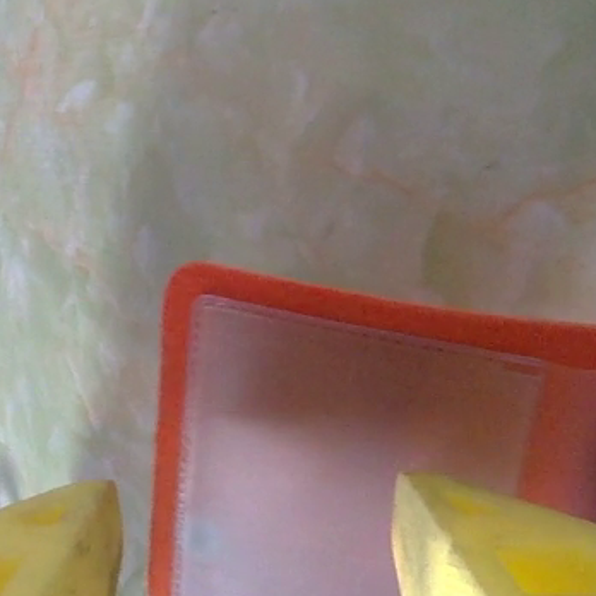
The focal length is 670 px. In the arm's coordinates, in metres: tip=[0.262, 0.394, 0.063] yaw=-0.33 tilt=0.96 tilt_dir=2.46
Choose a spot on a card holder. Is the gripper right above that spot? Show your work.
Card holder: at (377, 418)
Where the gripper would land: (366, 462)
Error right in the picture ≈ -0.001 m
Error up in the picture ≈ 0.006 m
Picture right, in the arm's axes = (cos(yaw), sin(yaw)) = (cos(-0.33), sin(-0.33)) = (0.946, -0.324)
Picture up, in the arm's axes = (-sin(yaw), cos(yaw)) = (0.324, 0.946)
Move = error right × picture right + error up × picture up = -0.001 × (0.946, -0.324) + 0.006 × (0.324, 0.946) = (0.001, 0.006) m
Goal = tip + move = (0.262, 0.394) + (0.001, 0.006) = (0.263, 0.400) m
Length of the move = √(0.001² + 0.006²) = 0.006 m
Lined up (within 0.02 m)? 0.006 < 0.02, so yes
